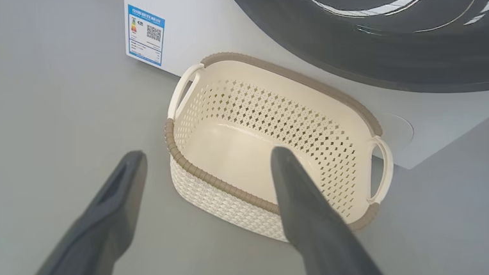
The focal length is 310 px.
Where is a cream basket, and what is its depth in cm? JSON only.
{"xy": [253, 107], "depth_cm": 52.6}
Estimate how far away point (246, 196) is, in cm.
31.9
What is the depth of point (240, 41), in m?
0.467
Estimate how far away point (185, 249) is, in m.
0.411
